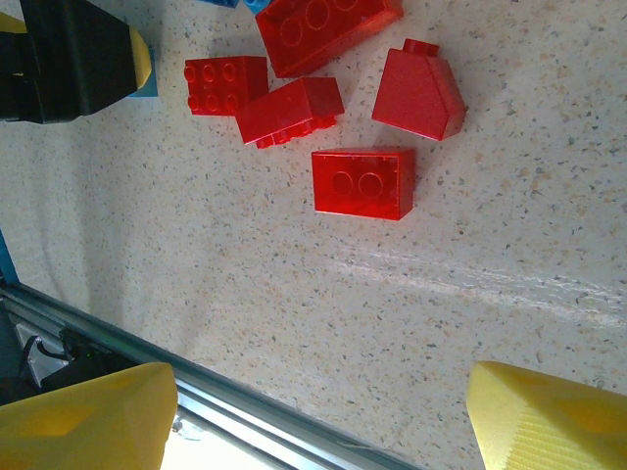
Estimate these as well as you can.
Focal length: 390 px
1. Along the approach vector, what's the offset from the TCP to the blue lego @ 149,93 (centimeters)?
Around 22.3cm.
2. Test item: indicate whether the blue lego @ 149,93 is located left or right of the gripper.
Left.
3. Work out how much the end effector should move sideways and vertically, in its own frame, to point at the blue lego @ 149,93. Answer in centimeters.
Left: 12.1cm / up: 4.5cm.
